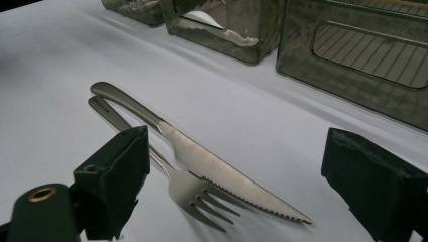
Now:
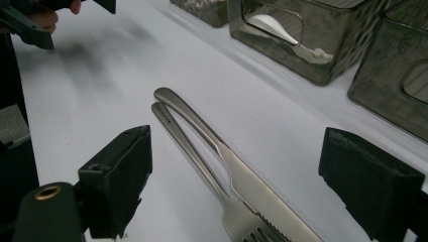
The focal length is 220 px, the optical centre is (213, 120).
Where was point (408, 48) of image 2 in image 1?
[309, 16]
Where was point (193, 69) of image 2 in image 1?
[132, 63]
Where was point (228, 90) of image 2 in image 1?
[168, 77]
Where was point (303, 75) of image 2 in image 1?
[236, 58]
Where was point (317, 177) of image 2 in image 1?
[255, 138]
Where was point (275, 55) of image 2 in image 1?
[210, 44]
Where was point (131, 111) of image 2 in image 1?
[65, 107]
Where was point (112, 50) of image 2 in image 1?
[41, 55]
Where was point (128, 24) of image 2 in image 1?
[60, 30]
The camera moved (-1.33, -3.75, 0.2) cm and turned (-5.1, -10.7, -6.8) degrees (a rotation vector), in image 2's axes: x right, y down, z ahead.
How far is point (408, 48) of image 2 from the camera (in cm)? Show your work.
Match in image 1: (309, 16)
Lens distortion: small
Corrected for the turn = (309, 16) rotated by (5.1, 10.7, 6.8) degrees = (385, -6)
Shift in y = -6 - 48 = -54 px
Pixels from centre = -6 - 120 = -126 px
Depth = (focal length × move down - pixels from centre × move ahead) / shift = (220 × (-3.75) - (-126) × 0.2) / (-54) = (-825 - (-25.2)) / (-54) = -799.8 / (-54) = 14.8 cm
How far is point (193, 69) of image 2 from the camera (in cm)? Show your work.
Match in image 1: (132, 63)
Lens distortion: small
Corrected for the turn = (132, 63) rotated by (5.1, 10.7, 6.8) degrees = (183, 38)
Shift in y = 38 - 69 = -31 px
Pixels from centre = 38 - 120 = -82 px
Depth = (focal length × move down - pixels from centre × move ahead) / shift = (220 × (-3.75) - (-82) × 0.2) / (-31) = (-825 - (-16.4)) / (-31) = -808.6 / (-31) = 26.1 cm
